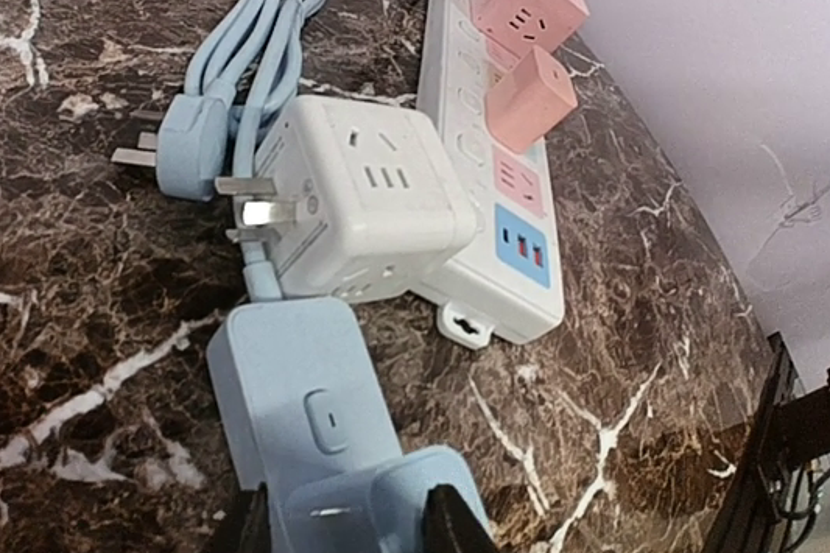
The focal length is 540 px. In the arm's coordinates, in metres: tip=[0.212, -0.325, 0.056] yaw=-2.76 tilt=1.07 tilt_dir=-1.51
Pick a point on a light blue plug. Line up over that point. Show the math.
Light blue plug: at (427, 480)
Going straight down, the gripper lands at: (351, 512)
Error right in the image ≈ 0.010 m
Error up in the image ≈ 0.006 m
Image right, in the arm's axes = (cos(yaw), sin(yaw)) = (cos(-2.76), sin(-2.76)) = (-0.928, -0.372)
Image up, in the arm's axes = (-sin(yaw), cos(yaw)) = (0.372, -0.928)
Move = error right · image right + error up · image up = 0.010 · (-0.928, -0.372) + 0.006 · (0.372, -0.928) = (-0.007, -0.009) m
New position = tip + move = (0.212, -0.325) + (-0.007, -0.009) = (0.205, -0.334) m
Distance to move = √((-0.007)² + (-0.009)²) = 0.011 m
Lined up before the move (within 0.02 m)? 0.011 < 0.02, so yes
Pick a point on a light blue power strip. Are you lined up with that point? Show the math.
Light blue power strip: at (305, 383)
Going straight down, the gripper lands at: (351, 512)
Error right in the image ≈ 0.003 m
Error up in the image ≈ 0.034 m
Image right, in the arm's axes = (cos(yaw), sin(yaw)) = (cos(-2.76), sin(-2.76)) = (-0.928, -0.372)
Image up, in the arm's axes = (-sin(yaw), cos(yaw)) = (0.372, -0.928)
Move = error right · image right + error up · image up = 0.003 · (-0.928, -0.372) + 0.034 · (0.372, -0.928) = (0.010, -0.033) m
New position = tip + move = (0.212, -0.325) + (0.010, -0.033) = (0.222, -0.358) m
Distance to move = √(0.010² + (-0.033)²) = 0.034 m
Lined up (within 0.02 m)? 0.034 ≥ 0.02, so no
